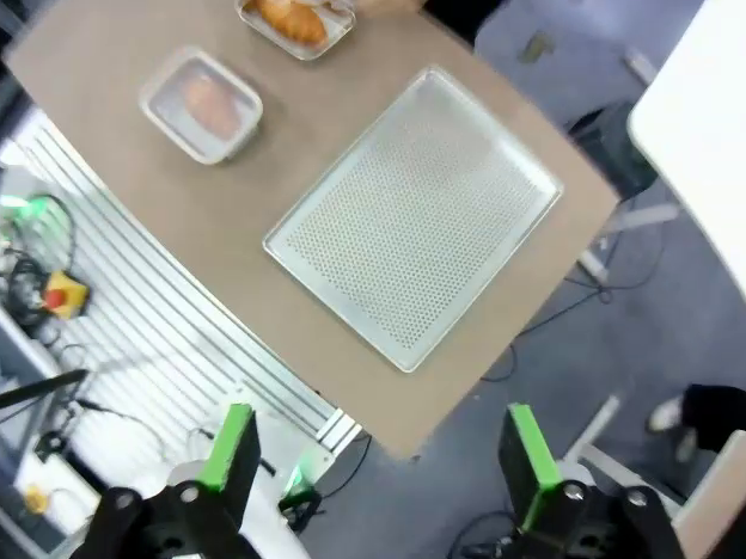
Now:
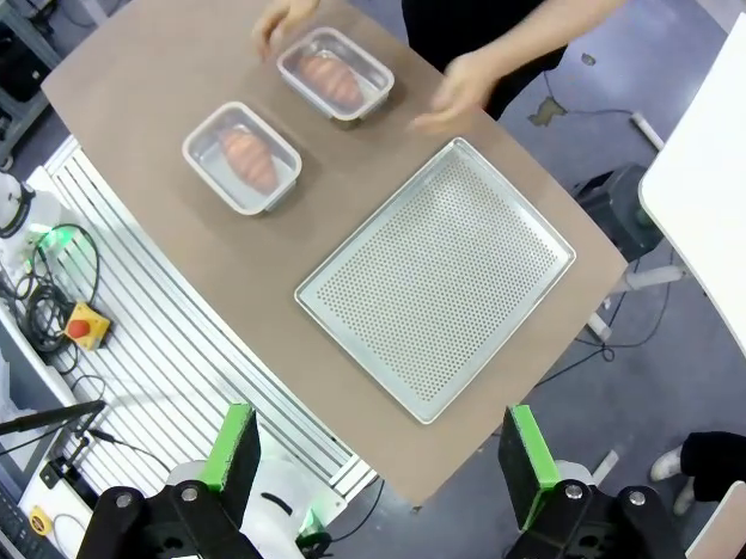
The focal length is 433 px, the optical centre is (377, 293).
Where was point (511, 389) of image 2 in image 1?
[497, 333]
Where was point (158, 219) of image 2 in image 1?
[123, 178]
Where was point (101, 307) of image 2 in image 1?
[78, 275]
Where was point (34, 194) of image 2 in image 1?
[5, 169]
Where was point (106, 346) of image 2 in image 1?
[87, 314]
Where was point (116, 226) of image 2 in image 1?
[89, 191]
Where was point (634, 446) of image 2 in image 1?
[634, 392]
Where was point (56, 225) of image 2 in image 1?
[30, 197]
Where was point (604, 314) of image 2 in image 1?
[600, 255]
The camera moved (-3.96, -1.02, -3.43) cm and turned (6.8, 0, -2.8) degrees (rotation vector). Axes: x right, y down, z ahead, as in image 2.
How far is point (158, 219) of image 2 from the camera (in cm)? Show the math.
Match in image 1: (123, 178)
Lens distortion: too large to triangulate
Depth by eye ≈ 68.7 cm
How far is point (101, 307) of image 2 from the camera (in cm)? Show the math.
Match in image 1: (78, 275)
Lens distortion: too large to triangulate
Depth by eye ≈ 79.7 cm
